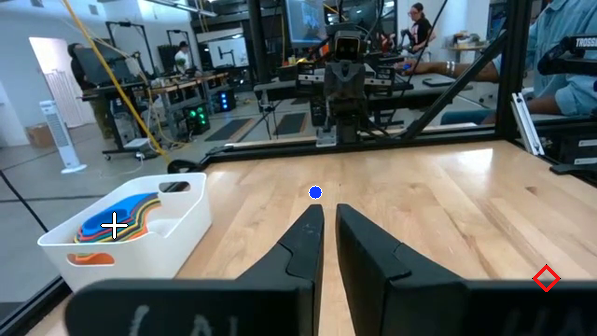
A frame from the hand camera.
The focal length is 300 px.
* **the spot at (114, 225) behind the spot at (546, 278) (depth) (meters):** 0.06
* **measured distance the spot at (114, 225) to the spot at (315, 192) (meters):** 0.32
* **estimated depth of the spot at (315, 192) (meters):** 0.56
